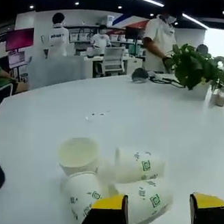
Operator: Depth of the spot at column 128, row 139 from the viewer, in inches?
Robot: 15.3
Operator: How far away does the spot at column 116, row 63 sit from the point where this was shot, in inches?
Robot: 115.9
Operator: Based on this photo, what's the distance between the spot at column 116, row 63 and the spot at column 223, row 149, in inches?
Robot: 113.1
Operator: Which of these is closer to the viewer: the spot at column 109, row 26 or the spot at column 111, row 151?
Robot: spot at column 111, row 151
Operator: Measure how far the spot at column 86, row 164 and the spot at column 109, row 26 are from each other. Measure in inches.
Robot: 215.1
